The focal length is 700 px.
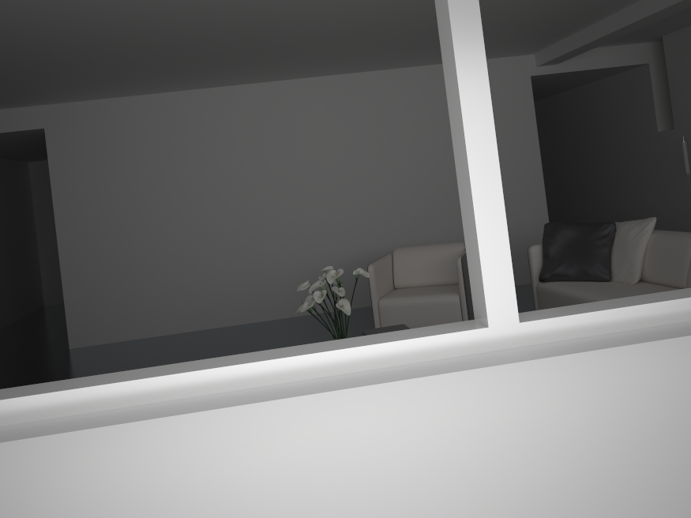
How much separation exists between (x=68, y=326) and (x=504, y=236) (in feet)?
20.8

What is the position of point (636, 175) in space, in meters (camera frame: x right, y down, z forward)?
(3.51, -1.01, 8.39)

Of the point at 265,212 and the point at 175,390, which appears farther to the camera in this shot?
the point at 265,212

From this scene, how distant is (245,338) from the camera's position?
21.8 feet

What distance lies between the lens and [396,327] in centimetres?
484

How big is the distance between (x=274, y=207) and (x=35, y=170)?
17.8 feet

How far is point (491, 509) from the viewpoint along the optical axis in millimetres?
2146

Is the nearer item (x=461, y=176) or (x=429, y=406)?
(x=461, y=176)

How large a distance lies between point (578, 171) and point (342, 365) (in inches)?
350

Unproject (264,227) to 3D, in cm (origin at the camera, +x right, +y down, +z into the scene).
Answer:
(-86, -33, 731)

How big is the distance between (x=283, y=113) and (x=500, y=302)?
5.80 m

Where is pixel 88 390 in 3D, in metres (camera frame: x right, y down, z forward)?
(-0.60, 0.30, 1.65)

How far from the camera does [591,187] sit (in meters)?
9.55

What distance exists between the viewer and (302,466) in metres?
2.06

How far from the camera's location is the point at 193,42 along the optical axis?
4951 millimetres

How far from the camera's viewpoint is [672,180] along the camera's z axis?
25.3 feet

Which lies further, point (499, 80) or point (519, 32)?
point (499, 80)

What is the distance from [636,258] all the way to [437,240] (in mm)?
2730

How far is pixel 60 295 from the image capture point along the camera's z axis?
432 inches

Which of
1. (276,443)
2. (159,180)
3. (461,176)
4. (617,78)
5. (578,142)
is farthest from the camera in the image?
(578,142)

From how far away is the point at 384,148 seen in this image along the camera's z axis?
741cm

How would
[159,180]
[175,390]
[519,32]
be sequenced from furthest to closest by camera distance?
[159,180]
[519,32]
[175,390]

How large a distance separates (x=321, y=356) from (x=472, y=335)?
14.9 inches
